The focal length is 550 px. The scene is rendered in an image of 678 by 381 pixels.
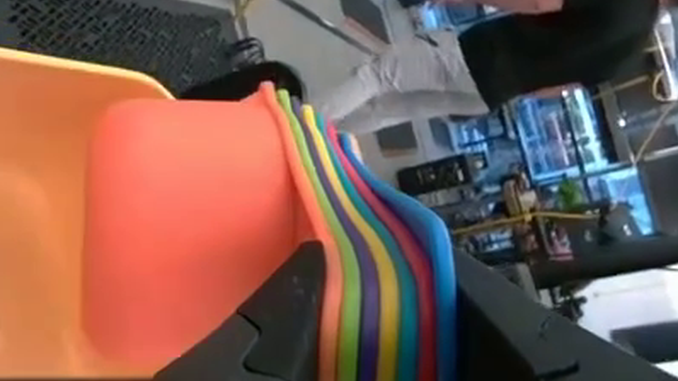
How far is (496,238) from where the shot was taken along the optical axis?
139.87 inches

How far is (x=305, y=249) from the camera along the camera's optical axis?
0.102 metres

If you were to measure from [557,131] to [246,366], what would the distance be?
4.979 meters

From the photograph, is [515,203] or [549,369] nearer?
[549,369]

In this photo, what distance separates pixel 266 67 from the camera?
1.537 feet

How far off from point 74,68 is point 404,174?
12.761 ft

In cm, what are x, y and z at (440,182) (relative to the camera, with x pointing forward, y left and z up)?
(385.2, -69.8, 5.4)

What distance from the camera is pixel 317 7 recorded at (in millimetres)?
3498

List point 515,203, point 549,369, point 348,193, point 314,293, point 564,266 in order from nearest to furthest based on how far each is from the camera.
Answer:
point 549,369 → point 314,293 → point 348,193 → point 564,266 → point 515,203

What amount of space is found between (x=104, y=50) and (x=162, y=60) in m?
0.119

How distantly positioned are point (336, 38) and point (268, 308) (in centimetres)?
376.6

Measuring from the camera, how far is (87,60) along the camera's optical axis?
0.687m

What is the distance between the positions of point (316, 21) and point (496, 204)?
169.7 cm

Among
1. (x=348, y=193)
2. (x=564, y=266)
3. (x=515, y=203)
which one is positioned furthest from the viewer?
(x=515, y=203)

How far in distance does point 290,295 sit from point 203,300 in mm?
44

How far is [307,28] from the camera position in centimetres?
325.1

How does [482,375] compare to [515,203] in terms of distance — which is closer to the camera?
[482,375]

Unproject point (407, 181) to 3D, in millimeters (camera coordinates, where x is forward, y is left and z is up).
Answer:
(3963, -488, 68)

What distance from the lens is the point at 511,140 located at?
4873mm

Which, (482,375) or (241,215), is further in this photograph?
(241,215)

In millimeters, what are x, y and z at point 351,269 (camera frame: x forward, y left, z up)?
(91, -2, -13)

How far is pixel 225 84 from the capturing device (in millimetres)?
469

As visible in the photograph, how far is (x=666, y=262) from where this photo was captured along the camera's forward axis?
94.0 centimetres
